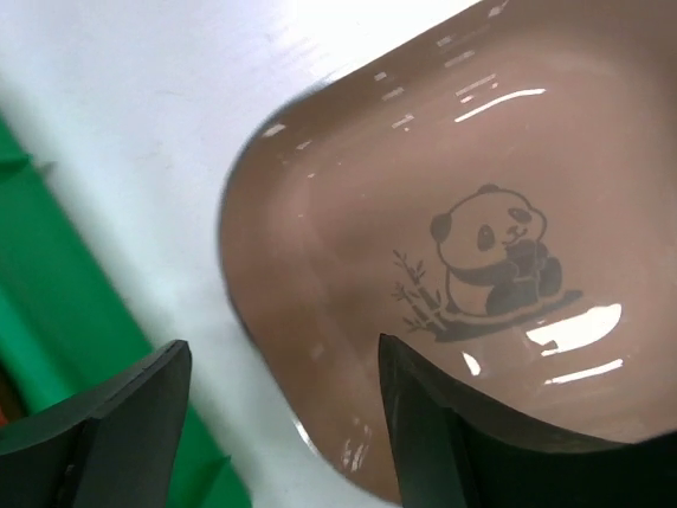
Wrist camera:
- the green plastic bin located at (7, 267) L/R of the fingertips: Left
- the green plastic bin distance from lens: 14 cm
